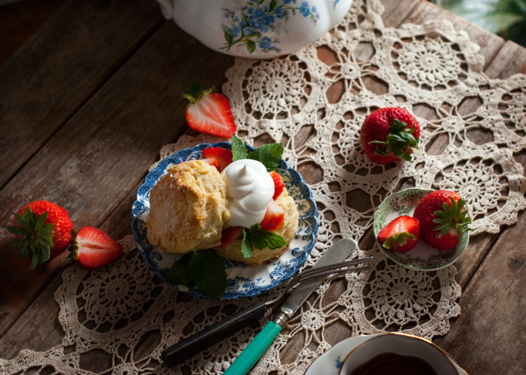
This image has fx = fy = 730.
how wide would u say the blue and white plate seen at (234, 269) is
=> 151 mm
how wide would u say the metal cutlery seen at (261, 307) is
=> 24 mm
how wide would u say the small glass dish seen at (421, 248) is
=> 77 mm
how wide would u say the baked scone seen at (187, 208) is
=> 62 mm
Please, the length of the metal cutlery seen at (261, 307)?
=> 191 mm
Distance of the teacup seen at (397, 357) from the lens?
=> 555 mm
